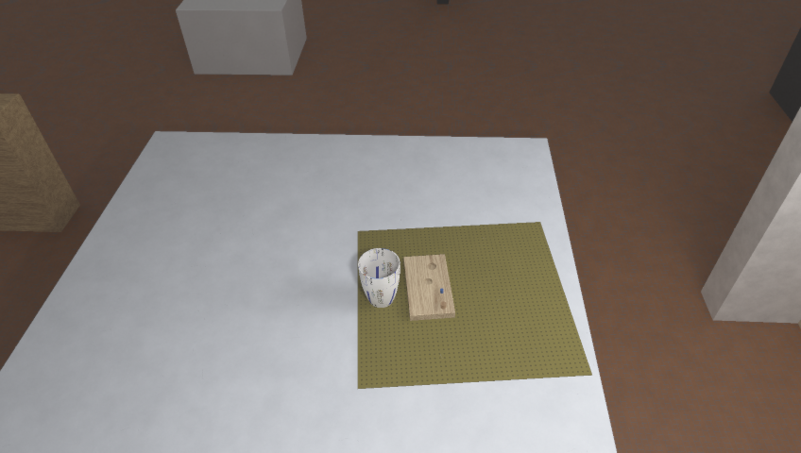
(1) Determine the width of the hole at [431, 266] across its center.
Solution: 19 millimeters.
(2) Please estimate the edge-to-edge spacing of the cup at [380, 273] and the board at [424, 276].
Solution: 22 millimeters.
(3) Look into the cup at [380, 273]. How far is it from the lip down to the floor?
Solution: 98 millimeters.
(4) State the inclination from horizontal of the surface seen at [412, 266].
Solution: 0 degrees.
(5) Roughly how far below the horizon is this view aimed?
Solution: 44 degrees.
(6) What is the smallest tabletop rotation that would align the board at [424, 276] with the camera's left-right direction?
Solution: 86 degrees.
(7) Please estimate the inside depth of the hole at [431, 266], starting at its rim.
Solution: 7 millimeters.
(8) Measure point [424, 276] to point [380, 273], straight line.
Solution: 91 millimeters.
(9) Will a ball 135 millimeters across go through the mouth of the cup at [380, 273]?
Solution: No.
